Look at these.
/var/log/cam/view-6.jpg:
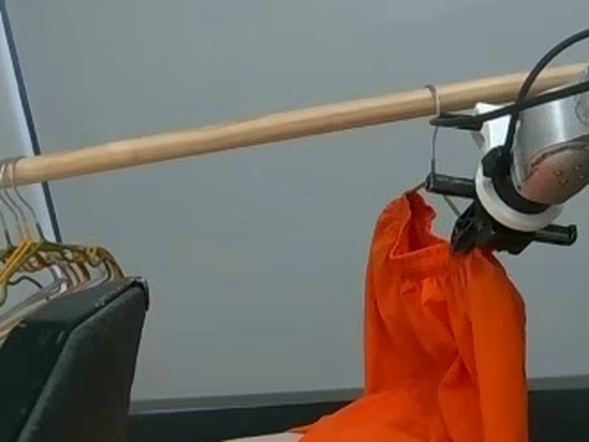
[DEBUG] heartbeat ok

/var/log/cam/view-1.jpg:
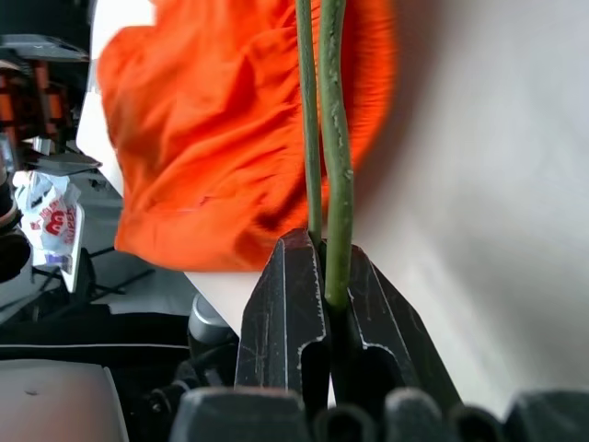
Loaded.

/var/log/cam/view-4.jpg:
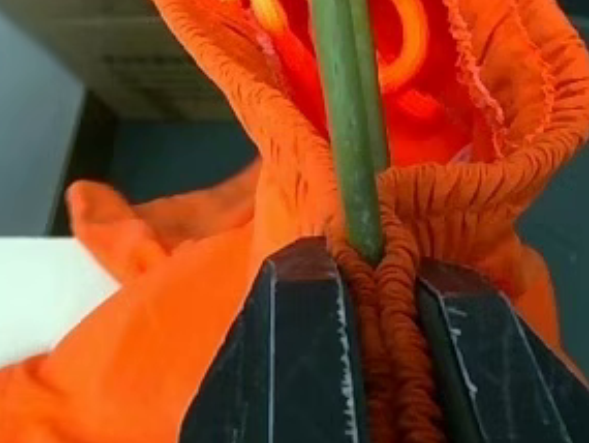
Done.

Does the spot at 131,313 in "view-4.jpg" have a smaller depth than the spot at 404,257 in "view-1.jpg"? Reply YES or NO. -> NO.
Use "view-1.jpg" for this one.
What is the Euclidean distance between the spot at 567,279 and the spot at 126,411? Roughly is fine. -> 37 cm.
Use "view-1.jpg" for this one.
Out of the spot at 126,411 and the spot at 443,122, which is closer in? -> The spot at 443,122.
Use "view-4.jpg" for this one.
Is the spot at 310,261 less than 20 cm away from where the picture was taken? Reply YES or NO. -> YES.
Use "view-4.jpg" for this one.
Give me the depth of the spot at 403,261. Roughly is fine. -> 9 cm.
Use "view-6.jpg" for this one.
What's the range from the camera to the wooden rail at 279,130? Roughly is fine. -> 65 cm.
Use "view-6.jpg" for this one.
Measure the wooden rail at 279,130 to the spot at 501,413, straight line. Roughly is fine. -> 31 cm.
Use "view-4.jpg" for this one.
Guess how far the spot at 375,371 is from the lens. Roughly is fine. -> 7 cm.
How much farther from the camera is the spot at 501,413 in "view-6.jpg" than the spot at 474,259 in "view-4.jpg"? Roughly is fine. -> 40 cm.
